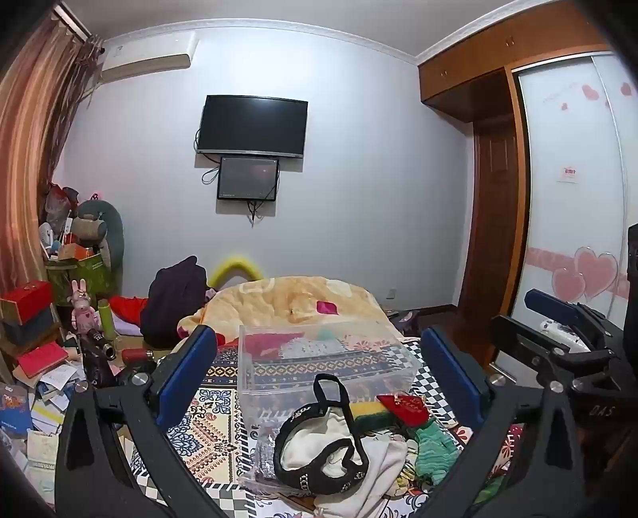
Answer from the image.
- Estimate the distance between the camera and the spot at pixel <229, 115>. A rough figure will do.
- I'd say 1.4 m.
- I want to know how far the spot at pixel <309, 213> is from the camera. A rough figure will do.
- It's 1.7 m away.
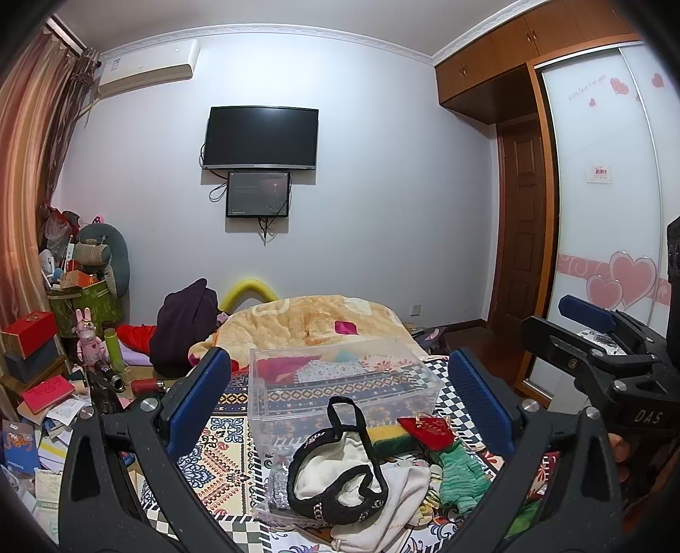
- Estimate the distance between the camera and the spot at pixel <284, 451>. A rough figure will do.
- I'd say 0.3 m.
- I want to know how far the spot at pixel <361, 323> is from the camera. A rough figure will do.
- It's 1.0 m away.
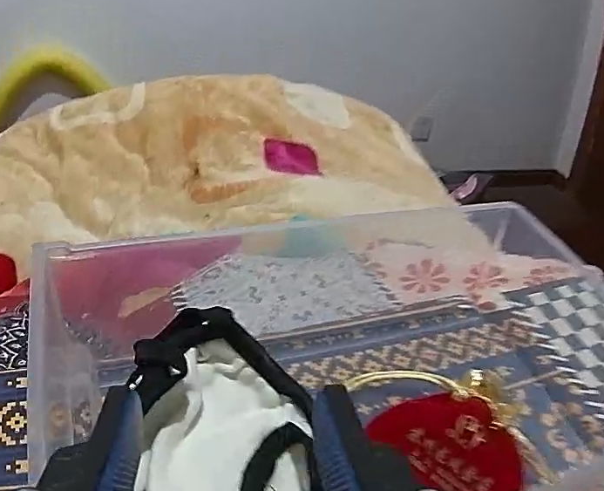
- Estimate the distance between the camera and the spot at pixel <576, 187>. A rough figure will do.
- I'd say 2.3 m.
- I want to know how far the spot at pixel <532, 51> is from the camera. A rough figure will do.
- It's 2.0 m away.
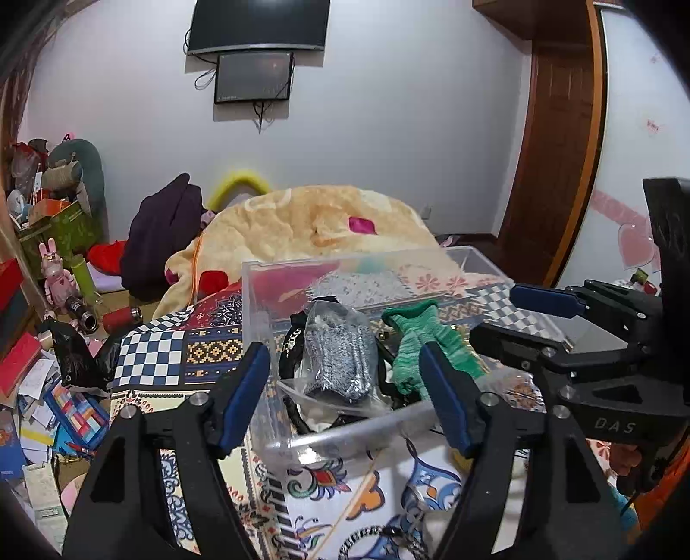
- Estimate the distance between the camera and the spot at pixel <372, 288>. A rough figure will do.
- I'd say 0.3 m.
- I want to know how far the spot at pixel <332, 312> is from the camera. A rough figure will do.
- It's 0.2 m away.
